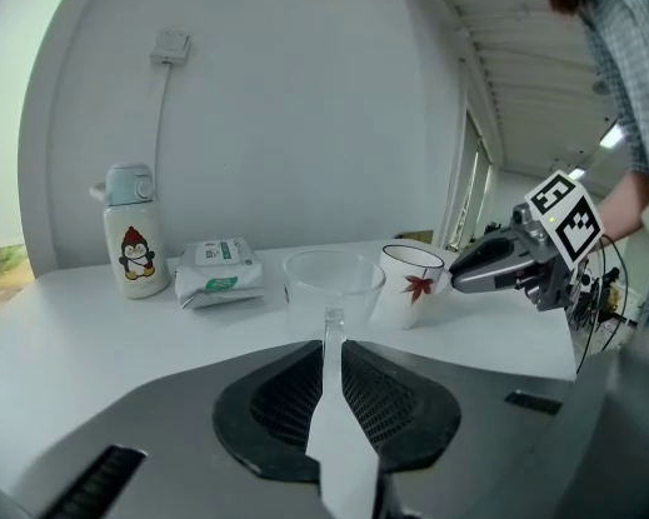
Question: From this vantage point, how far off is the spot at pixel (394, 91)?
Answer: About 66.8cm.

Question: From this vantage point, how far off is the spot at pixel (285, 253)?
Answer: About 45.3cm.

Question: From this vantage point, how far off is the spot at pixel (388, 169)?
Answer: About 81.5cm.

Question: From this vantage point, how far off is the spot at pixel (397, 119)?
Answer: About 74.0cm.

